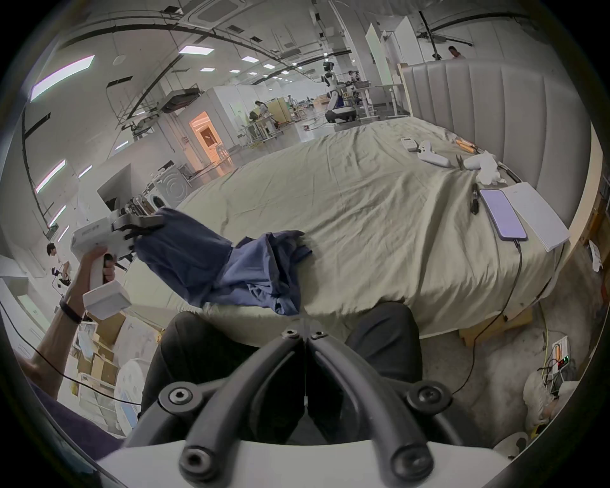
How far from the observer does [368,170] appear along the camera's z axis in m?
0.52

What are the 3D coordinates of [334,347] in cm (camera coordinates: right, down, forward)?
(1.4, 5.0, 7.7)

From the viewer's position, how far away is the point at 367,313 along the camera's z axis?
238 mm

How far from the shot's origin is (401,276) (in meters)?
0.25

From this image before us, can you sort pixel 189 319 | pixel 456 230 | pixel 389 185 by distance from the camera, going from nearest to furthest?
1. pixel 456 230
2. pixel 189 319
3. pixel 389 185

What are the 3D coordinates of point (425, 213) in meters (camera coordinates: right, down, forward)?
(0.247, -0.065, 0.316)

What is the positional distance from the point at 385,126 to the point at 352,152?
1.357 ft

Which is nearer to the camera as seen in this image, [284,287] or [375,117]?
[284,287]

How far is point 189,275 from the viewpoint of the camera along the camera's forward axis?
326 millimetres

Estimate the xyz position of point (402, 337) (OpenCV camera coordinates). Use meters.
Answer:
(0.118, 0.114, 0.180)

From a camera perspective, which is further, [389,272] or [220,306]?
[220,306]

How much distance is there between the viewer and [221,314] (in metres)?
0.33

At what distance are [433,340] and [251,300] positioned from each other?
665 millimetres

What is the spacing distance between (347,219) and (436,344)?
0.59m

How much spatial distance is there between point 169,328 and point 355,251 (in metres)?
0.43

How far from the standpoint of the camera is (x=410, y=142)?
0.54 metres

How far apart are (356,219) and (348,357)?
1.118ft

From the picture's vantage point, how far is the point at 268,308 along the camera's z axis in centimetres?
30.3

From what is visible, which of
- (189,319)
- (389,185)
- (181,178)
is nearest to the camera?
(189,319)

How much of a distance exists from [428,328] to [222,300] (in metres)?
0.40

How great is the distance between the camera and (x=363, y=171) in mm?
520

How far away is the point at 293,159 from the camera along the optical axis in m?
0.84

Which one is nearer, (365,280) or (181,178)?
(365,280)
